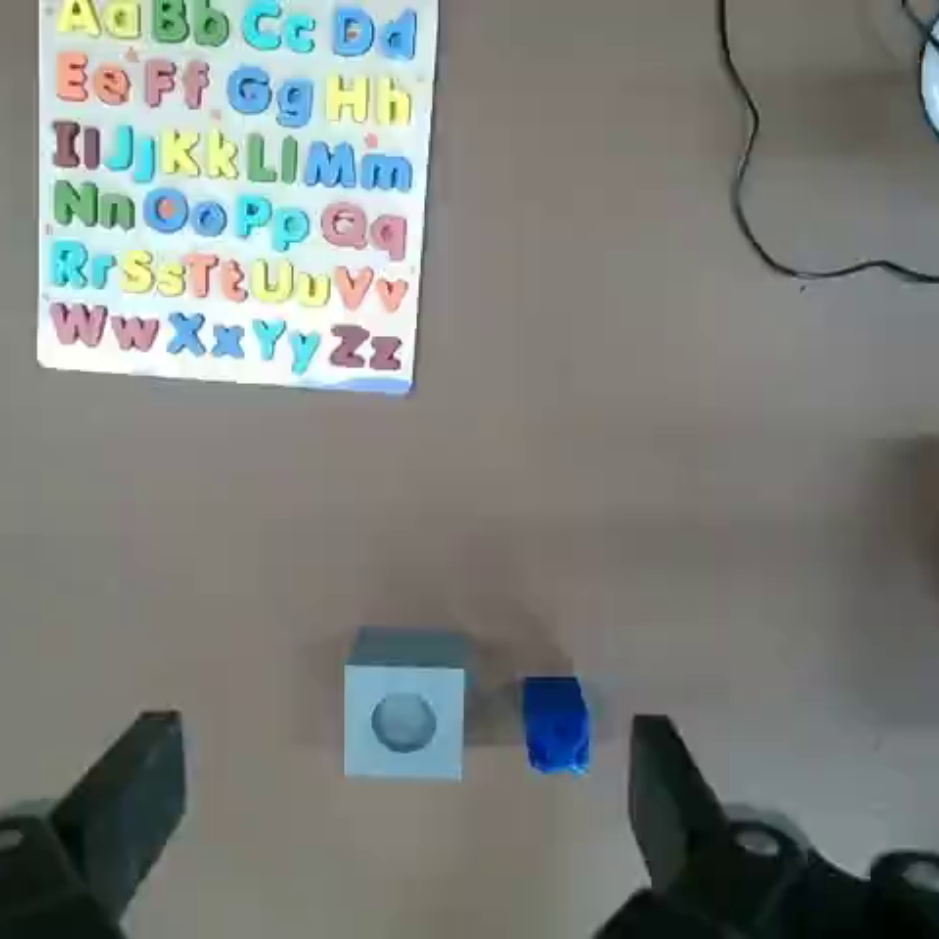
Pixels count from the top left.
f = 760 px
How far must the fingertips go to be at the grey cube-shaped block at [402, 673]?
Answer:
I'd put it at 0.424 m.
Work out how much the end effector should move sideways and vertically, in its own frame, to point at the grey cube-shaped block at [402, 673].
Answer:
It's 0.035 m left and 0.146 m down.
